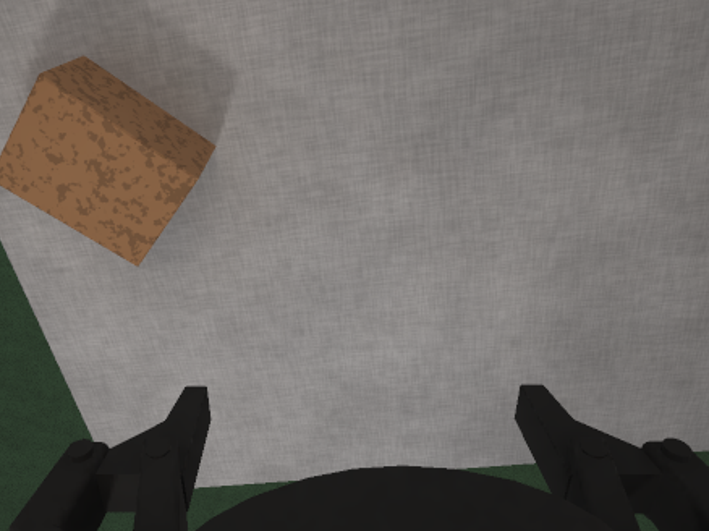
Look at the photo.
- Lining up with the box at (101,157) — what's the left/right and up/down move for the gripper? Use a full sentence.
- Aligning the claw with the box at (101,157) in the gripper frame takes 3.9 in to the left and 1.0 in up.
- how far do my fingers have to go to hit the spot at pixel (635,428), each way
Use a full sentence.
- The end effector reaches the spot at pixel (635,428) with its fingertips after moving 8.0 in to the right, 6.7 in down and 6.9 in forward.
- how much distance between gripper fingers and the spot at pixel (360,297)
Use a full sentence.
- The distance from the fingertips to the spot at pixel (360,297) is 7.3 in.
